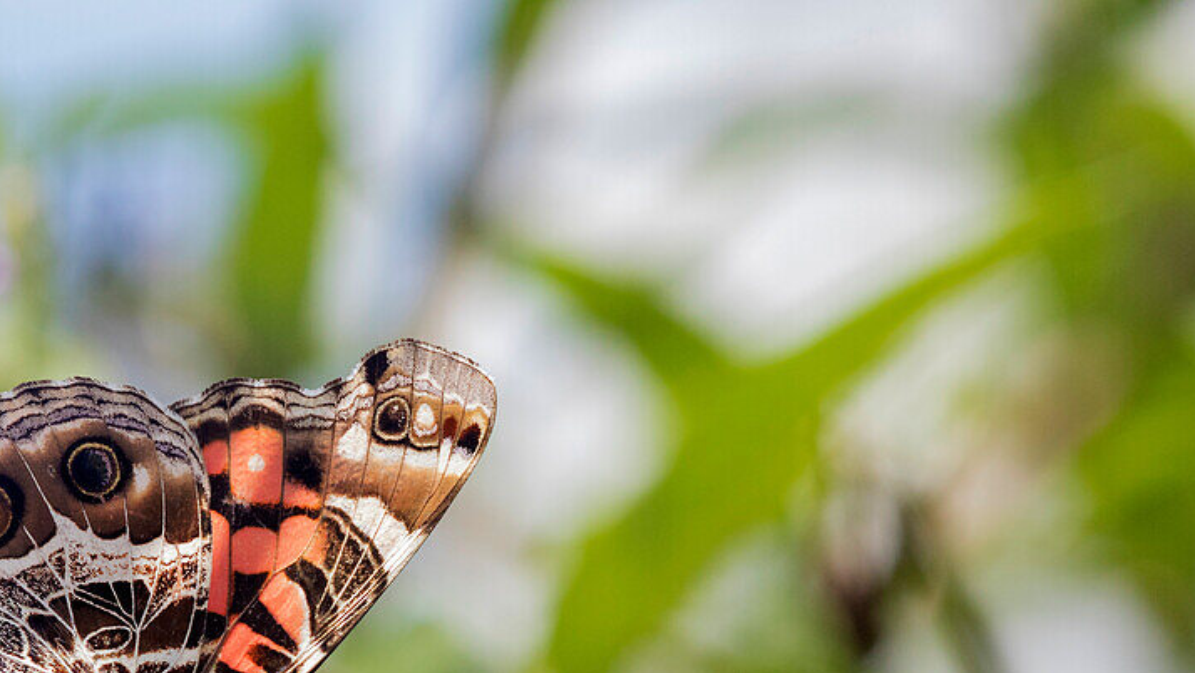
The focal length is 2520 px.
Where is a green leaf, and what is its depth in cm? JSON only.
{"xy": [715, 447], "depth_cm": 21.6}
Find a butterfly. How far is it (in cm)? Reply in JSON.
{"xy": [168, 549], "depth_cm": 18.1}
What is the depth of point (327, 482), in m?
0.180
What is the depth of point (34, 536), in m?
0.181
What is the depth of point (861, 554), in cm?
22.3
